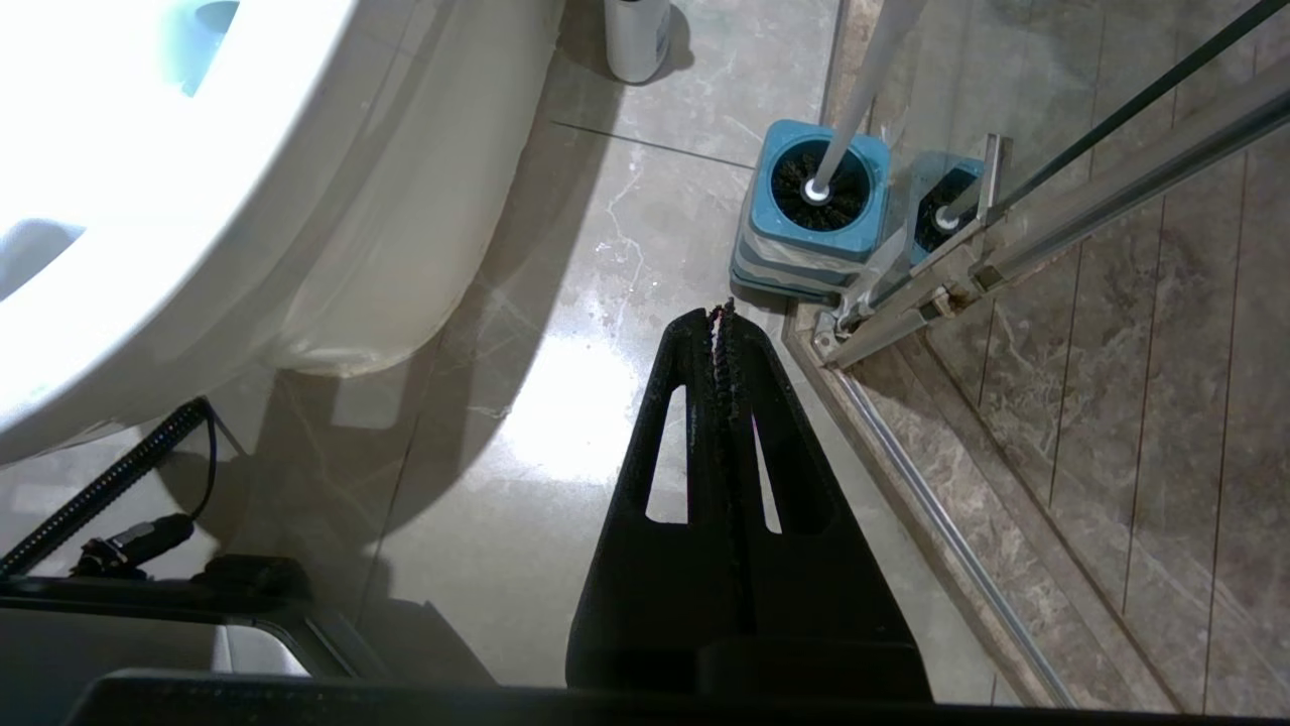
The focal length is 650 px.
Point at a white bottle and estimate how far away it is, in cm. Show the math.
Position in the image: (638, 64)
Edge pixels: (606, 41), (669, 41)
Size in pixels = 669 - 606 = 63 px
Actual size: about 6.6 cm
Distance = focal length * actual size / size in pixels = 650 * 6.6 / 63 = 68.1 cm
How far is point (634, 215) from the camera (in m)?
0.682
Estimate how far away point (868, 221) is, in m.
0.501
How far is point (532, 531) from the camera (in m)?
0.632
